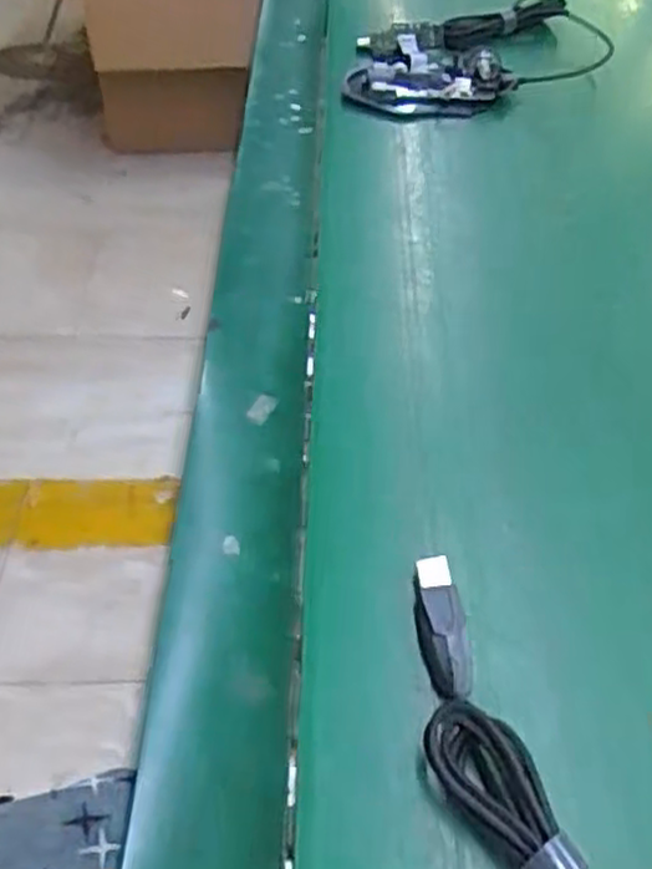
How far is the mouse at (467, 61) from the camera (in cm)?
62.1
